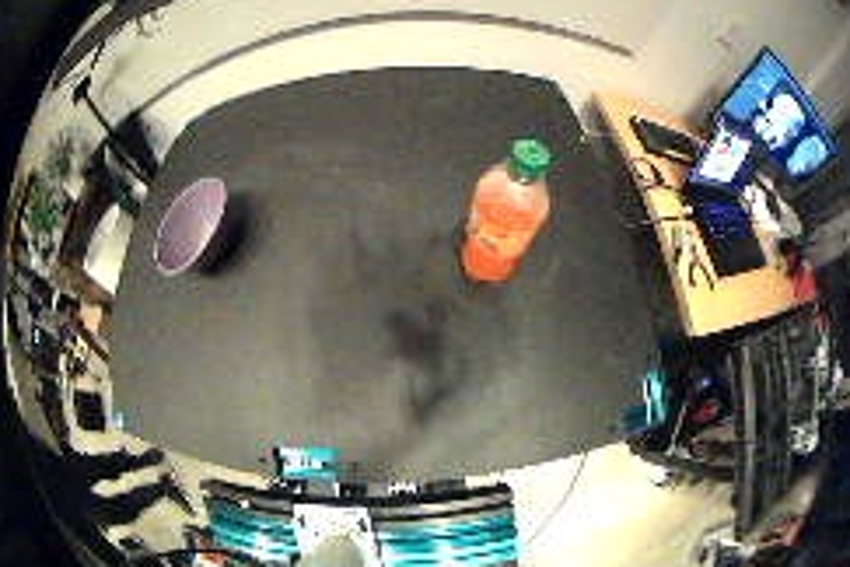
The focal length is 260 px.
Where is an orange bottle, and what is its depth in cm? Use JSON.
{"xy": [512, 204], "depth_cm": 21.9}
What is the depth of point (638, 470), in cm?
99.6
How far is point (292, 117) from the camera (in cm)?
52.2
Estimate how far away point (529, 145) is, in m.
0.193
